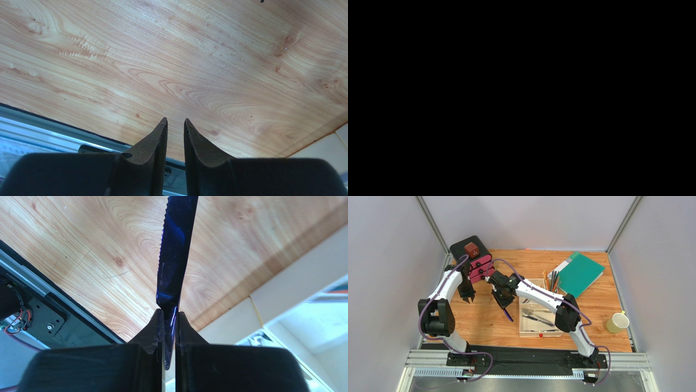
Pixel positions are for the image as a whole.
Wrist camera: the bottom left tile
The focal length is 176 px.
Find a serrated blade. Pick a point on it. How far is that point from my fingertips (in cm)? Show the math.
Where the fingertips would meet: pixel (170, 313), depth ≈ 14.9 cm
Serrated blade: pixel (173, 257), depth ≈ 11.7 cm
Forward = object depth - fingertip depth = 11.7 - 14.9 = -3.2 cm
Right of the fingertips ≈ 0.2 cm
Down from the fingertips ≈ -4.1 cm
Straight-line distance = sqrt(forward^2 + right^2 + down^2) = sqrt((-3.2)^2 + 0.2^2 + (-4.1)^2) = 5.2 cm
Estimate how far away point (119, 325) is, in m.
0.31
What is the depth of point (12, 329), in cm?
34.4
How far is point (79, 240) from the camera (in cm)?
24.6
